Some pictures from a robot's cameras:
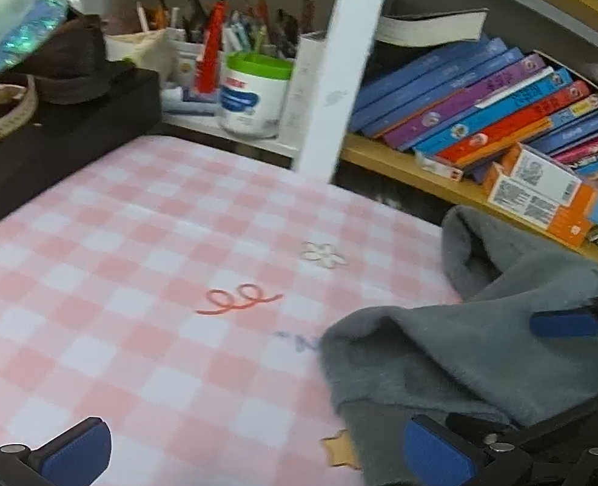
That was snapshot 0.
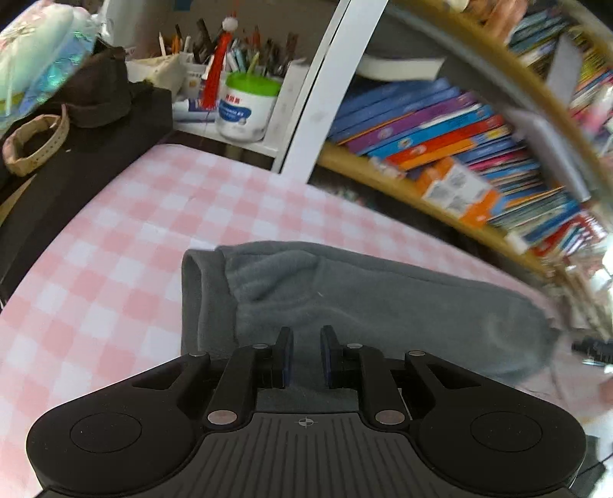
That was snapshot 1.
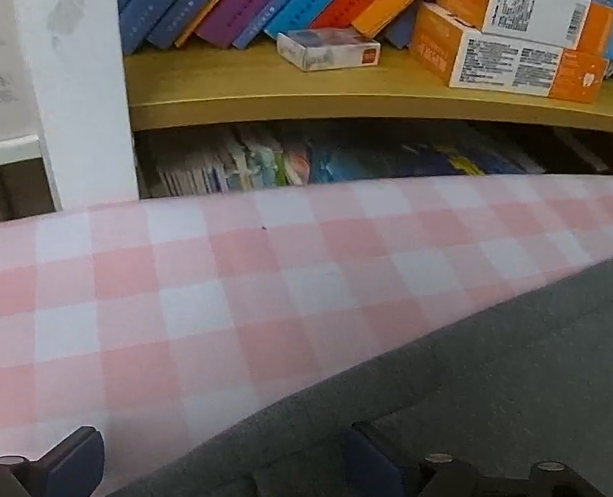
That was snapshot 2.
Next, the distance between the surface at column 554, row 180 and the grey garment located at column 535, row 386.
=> 7.3 inches.
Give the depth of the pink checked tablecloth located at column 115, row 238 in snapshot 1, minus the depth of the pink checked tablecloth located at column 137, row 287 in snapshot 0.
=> -2.7 inches.
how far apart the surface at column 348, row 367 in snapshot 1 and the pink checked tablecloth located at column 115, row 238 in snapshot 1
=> 8.9 inches.
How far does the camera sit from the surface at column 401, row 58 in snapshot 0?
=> 20.6 inches.
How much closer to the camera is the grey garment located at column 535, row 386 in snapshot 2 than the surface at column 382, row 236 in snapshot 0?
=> 10.2 inches.
